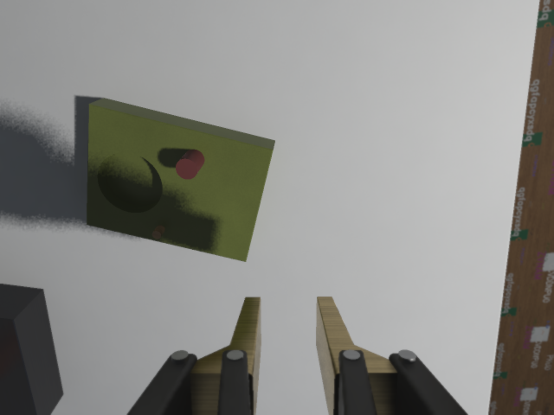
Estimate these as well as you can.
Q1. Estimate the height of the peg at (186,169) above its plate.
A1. roughly 0.015 m

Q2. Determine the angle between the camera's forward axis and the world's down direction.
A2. roughly 26°

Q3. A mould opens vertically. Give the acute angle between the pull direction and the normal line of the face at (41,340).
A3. roughly 90°

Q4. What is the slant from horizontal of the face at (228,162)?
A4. roughly 0°

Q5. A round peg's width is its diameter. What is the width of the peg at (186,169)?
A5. roughly 0.010 m

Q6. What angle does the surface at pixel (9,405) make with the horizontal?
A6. roughly 0°

